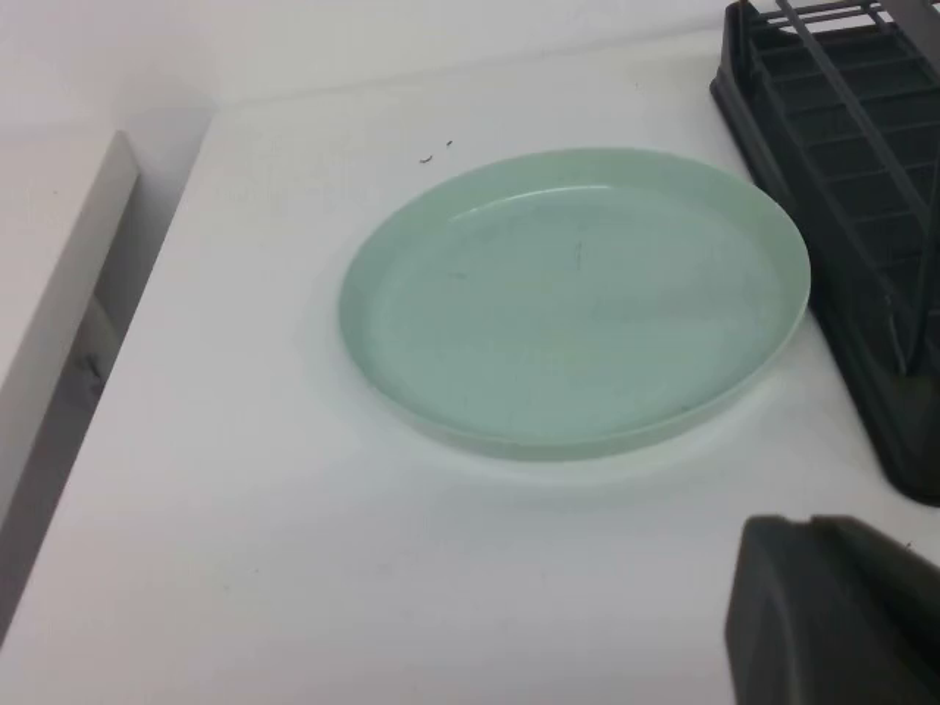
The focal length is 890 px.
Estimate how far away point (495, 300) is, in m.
0.426
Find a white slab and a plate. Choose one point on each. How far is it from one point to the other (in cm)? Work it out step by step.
White slab: at (262, 542), depth: about 33.7 cm
Plate: at (563, 304), depth: about 41.7 cm
Offset in the image plane: about 15.6 cm
Depth offset = 41.7 - 33.7 = 8.0 cm
Total distance = sqrt(offset in the image plane^2 + depth offset^2) = sqrt(15.6^2 + 8.0^2) = 17.5 cm
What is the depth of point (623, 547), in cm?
31.4
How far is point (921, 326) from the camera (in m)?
0.305
